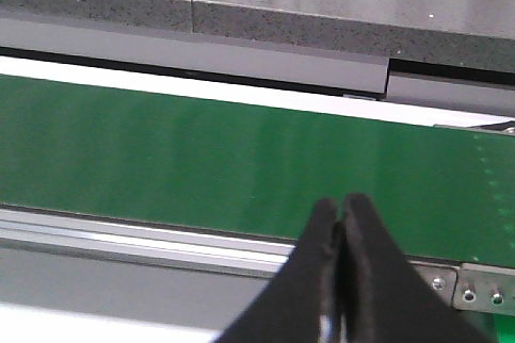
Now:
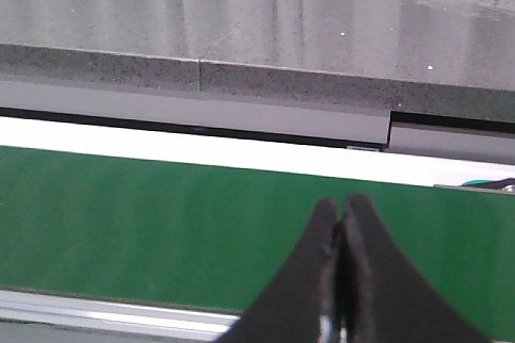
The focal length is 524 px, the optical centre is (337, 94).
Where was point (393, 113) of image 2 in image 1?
[392, 61]
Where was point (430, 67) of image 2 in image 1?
[431, 15]
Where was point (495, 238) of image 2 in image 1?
[496, 174]
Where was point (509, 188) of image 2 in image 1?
[510, 129]
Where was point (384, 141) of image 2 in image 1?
[381, 90]
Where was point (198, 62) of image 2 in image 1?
[191, 1]
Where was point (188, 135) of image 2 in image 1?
[179, 78]
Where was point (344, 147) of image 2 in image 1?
[340, 95]
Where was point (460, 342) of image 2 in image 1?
on the gripper
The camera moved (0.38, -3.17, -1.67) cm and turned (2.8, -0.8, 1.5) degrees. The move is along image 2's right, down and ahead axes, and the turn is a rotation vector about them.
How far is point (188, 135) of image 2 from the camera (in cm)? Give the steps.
In image 1: (179, 78)
Lens distortion: small
With the camera's turn undone = (179, 78) rotated by (-2.8, 0.8, -1.5) degrees = (187, 108)
Disparity in y = 108 − 135 = -27 px
Pixels from centre = 108 − 94 = 14 px
Depth = (focal length × move down − pixels from centre × move ahead) ÷ disparity = (524 × (-3.17) − 14 × (-1.67)) ÷ (-27) = (-1661.08 − (-23.38)) ÷ (-27) = -1637.7 ÷ (-27) = 60.7 cm
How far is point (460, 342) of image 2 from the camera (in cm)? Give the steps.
In image 1: it moves with the camera, so can't triangulate
Estimated depth ≈ 6.3 cm
